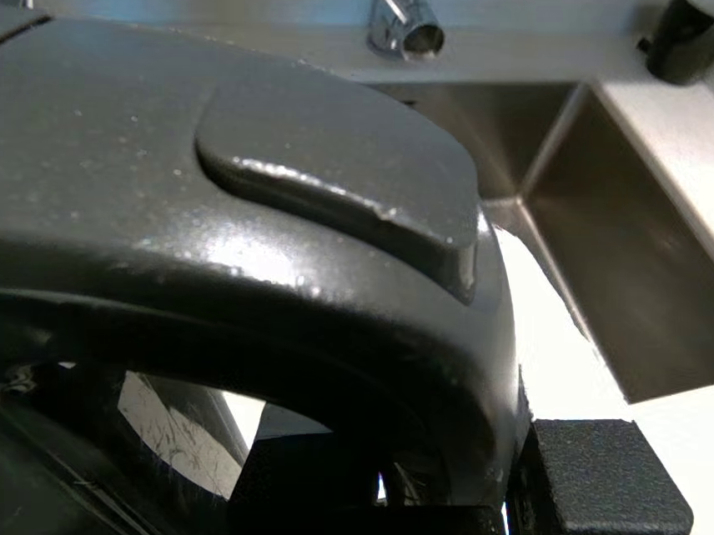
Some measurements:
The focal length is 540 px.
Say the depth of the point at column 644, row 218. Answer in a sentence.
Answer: The point at column 644, row 218 has a depth from the camera of 57.3cm.
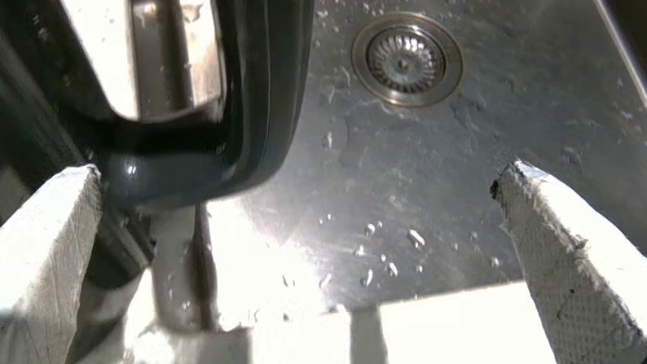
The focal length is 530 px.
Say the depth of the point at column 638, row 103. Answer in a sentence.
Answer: The point at column 638, row 103 has a depth from the camera of 54.8cm.
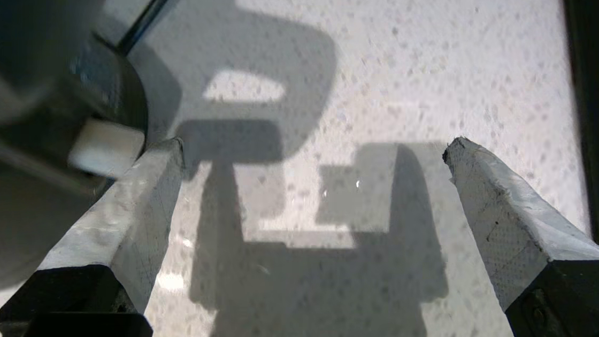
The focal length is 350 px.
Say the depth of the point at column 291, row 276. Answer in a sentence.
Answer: The point at column 291, row 276 has a depth from the camera of 15.7cm.
